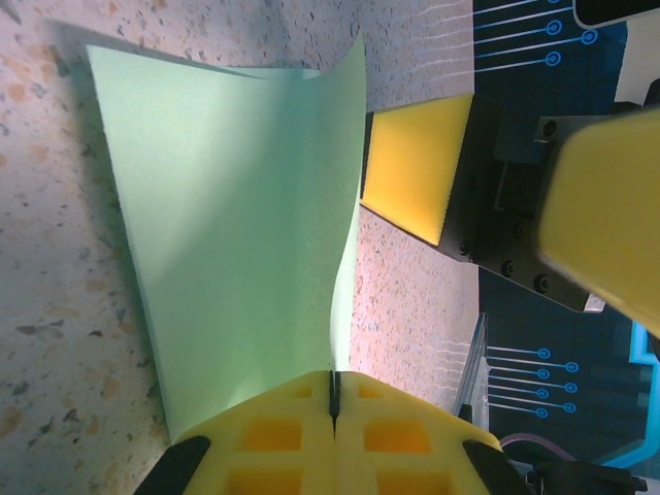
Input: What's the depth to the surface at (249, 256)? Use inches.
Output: 4.3 inches
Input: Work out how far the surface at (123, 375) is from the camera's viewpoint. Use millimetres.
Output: 77 millimetres
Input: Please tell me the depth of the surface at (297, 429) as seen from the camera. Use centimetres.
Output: 6.7 centimetres
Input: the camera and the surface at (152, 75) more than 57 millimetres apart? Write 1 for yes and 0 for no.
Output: 1
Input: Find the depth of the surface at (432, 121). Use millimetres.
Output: 137 millimetres
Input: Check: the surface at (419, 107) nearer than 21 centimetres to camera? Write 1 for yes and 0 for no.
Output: 1
